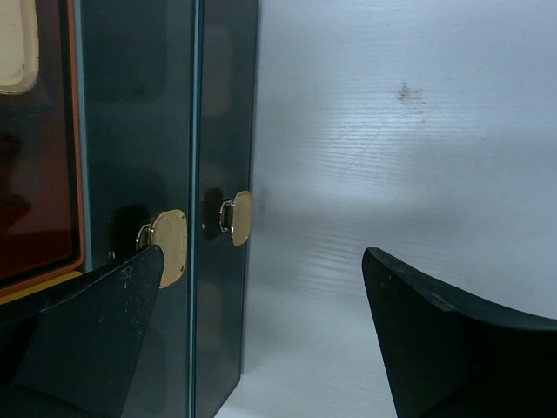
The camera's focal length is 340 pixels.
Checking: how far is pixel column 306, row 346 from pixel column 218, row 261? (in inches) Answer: 4.5 in
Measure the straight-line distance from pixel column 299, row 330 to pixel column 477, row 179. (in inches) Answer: 7.0 in
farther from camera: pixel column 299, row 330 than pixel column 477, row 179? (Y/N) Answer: Y
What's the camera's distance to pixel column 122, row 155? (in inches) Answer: 5.8 in
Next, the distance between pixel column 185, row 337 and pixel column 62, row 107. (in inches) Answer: 6.1 in
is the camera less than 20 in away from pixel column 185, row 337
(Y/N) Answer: Y
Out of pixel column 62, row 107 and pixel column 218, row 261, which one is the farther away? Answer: Pixel column 218, row 261
